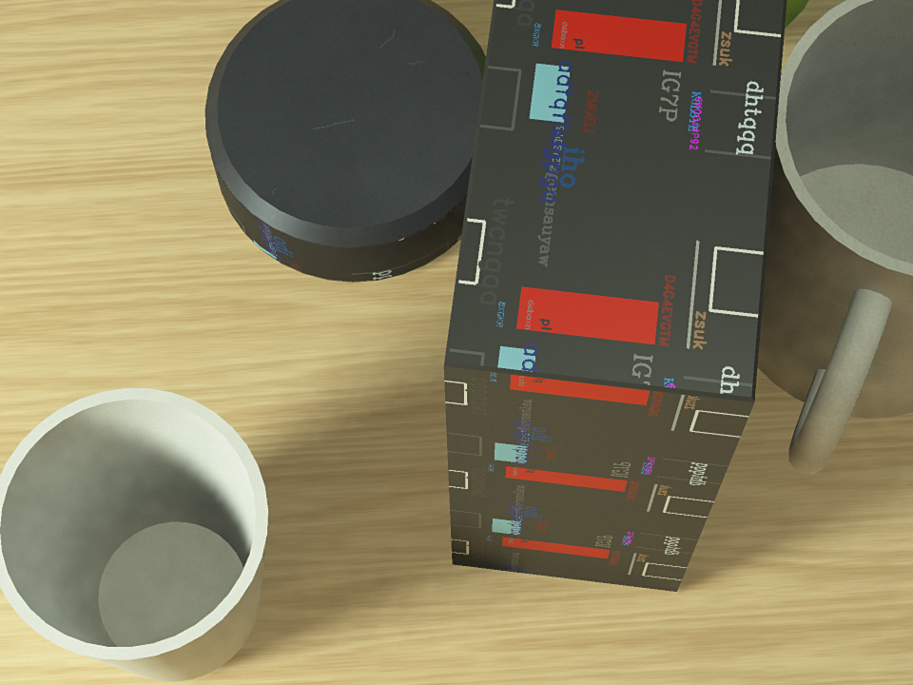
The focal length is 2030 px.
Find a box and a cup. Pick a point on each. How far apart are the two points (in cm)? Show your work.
Box: at (610, 282), depth ≈ 41.8 cm
Cup: at (135, 533), depth ≈ 57.1 cm
Offset in the image plane ≈ 13.8 cm
Depth offset = 57.1 - 41.8 = 15.3 cm
Total distance = √(offset in the image plane² + depth offset²) = √(13.8² + 15.3²) = 20.6 cm
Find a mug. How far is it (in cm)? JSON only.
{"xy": [868, 200], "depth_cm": 60.4}
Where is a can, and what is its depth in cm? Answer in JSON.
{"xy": [347, 133], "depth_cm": 57.9}
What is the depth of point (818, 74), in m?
0.537
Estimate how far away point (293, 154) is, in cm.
57.7
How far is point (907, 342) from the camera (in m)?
0.525
